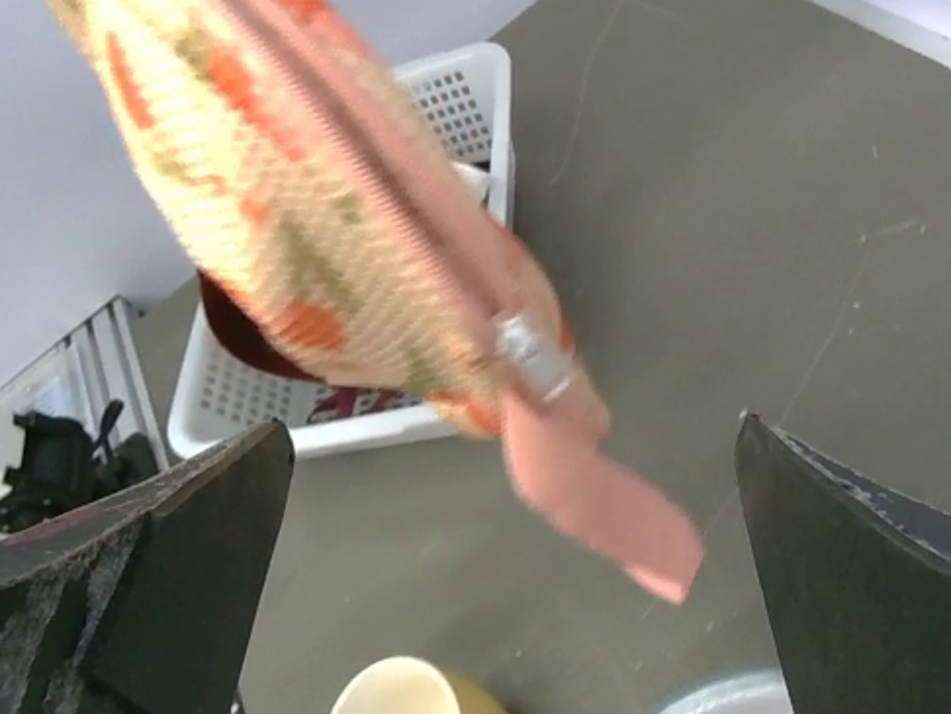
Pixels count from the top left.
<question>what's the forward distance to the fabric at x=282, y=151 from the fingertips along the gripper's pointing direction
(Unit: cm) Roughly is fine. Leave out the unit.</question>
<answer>4</answer>
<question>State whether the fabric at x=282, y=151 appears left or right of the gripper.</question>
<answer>left</answer>
